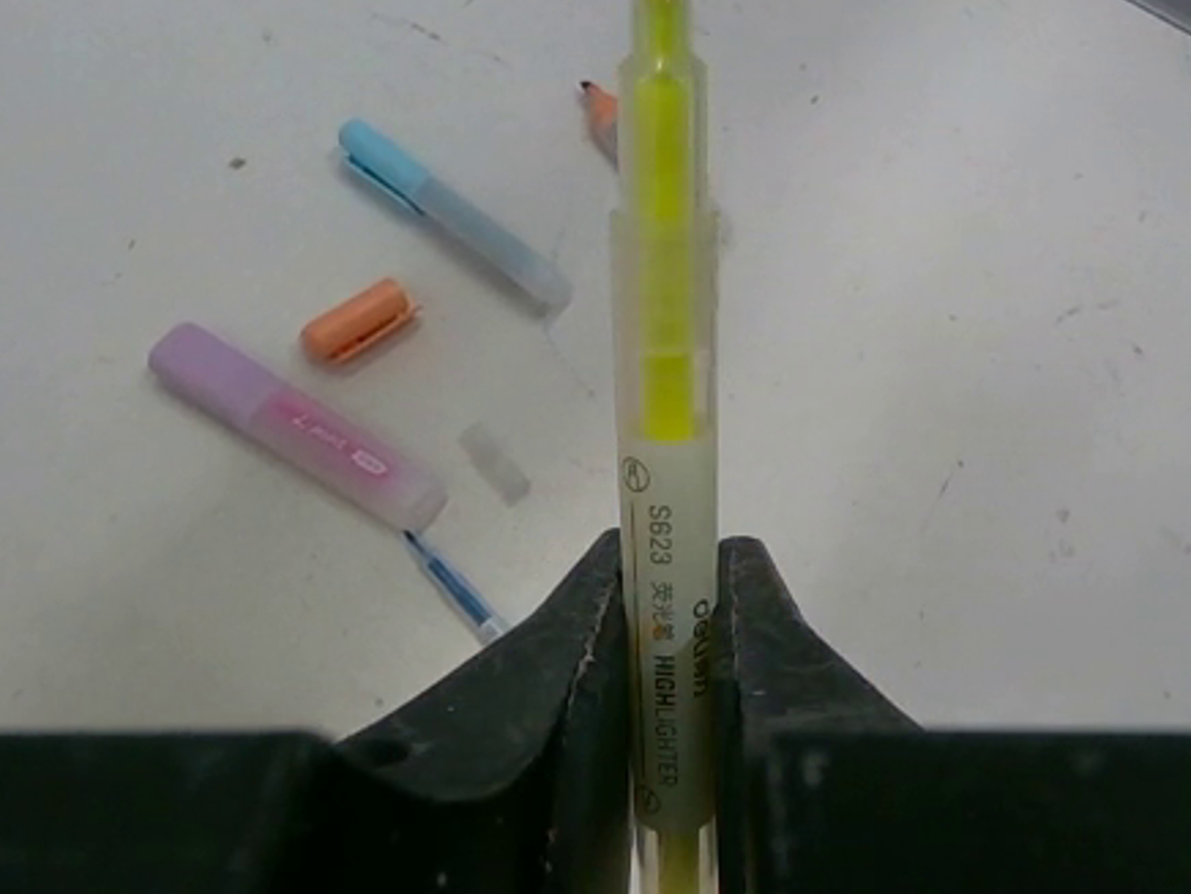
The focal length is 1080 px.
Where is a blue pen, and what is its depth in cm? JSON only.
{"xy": [452, 586], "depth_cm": 38.4}
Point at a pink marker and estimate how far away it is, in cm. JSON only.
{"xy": [299, 425], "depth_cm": 38.7}
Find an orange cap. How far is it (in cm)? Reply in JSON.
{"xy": [361, 321], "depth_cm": 40.8}
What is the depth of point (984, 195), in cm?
52.3
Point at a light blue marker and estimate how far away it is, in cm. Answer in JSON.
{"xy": [452, 211], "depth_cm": 44.0}
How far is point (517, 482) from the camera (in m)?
0.409
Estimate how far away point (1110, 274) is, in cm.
51.6
